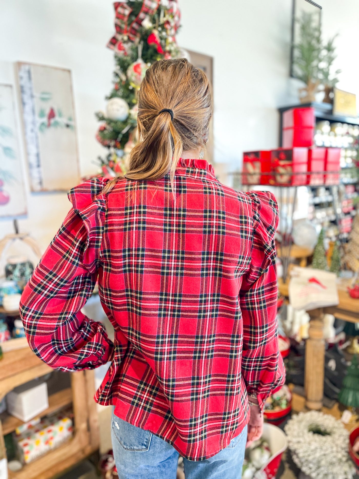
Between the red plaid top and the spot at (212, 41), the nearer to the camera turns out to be the red plaid top.
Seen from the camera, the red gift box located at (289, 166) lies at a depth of two hundred fourteen centimetres.
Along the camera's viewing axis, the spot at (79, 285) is one hundred twenty-three centimetres out.
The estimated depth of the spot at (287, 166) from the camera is two hundred fifteen centimetres.
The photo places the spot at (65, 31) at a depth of two hundred twenty-four centimetres.
